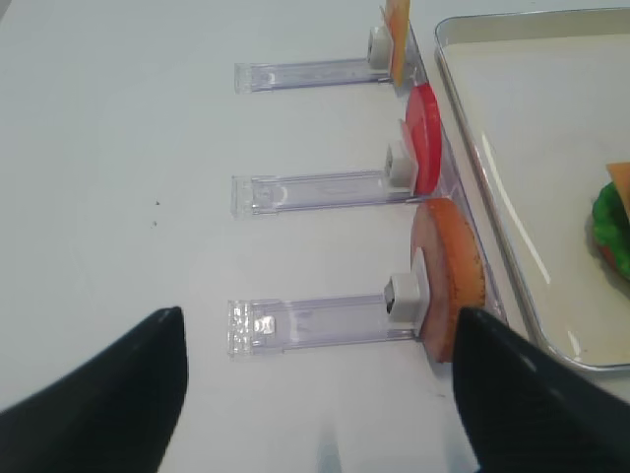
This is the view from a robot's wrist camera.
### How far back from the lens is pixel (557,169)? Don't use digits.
Sixteen inches

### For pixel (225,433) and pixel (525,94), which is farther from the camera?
Pixel (525,94)

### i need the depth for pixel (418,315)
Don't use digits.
Twelve inches

